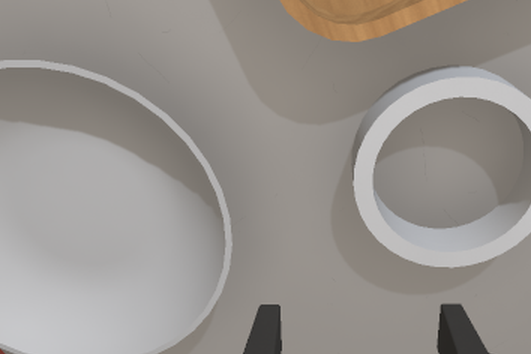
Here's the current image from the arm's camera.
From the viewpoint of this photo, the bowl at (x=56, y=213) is 28.3 centimetres away.
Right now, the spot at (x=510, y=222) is 13.8 centimetres from the gripper tips.
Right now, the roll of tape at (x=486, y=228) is 14.2 centimetres from the gripper tips.
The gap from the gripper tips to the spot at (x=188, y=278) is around 15.3 centimetres.
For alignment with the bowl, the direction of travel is left.
